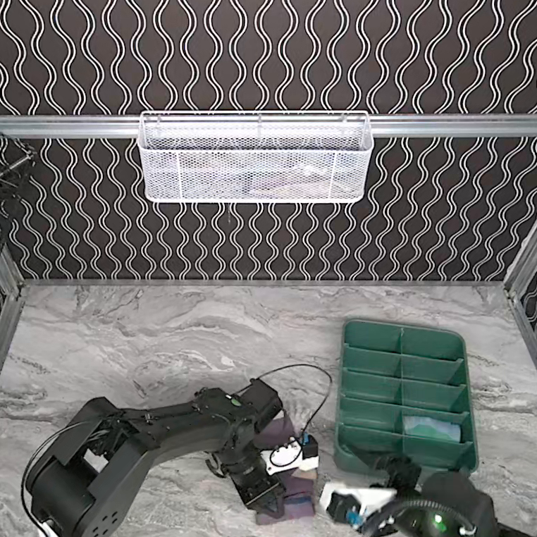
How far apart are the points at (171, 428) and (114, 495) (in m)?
0.103
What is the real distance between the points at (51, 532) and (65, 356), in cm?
60.2
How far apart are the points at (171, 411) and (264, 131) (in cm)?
56.4
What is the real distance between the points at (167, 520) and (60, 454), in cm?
40.6
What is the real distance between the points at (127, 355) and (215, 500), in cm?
36.5
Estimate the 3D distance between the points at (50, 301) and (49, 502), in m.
0.761
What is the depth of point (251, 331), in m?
1.140
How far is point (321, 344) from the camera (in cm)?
111.6
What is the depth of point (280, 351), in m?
1.118
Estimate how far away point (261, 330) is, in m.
1.146
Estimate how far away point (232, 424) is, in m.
0.682
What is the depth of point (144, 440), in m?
0.519
